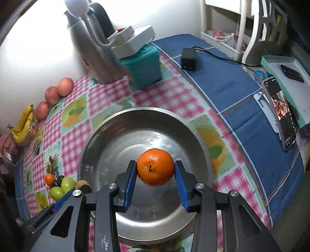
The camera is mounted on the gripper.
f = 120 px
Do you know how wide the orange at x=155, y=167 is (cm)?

around 3.5 cm

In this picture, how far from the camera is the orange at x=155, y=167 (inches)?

around 4.0 in

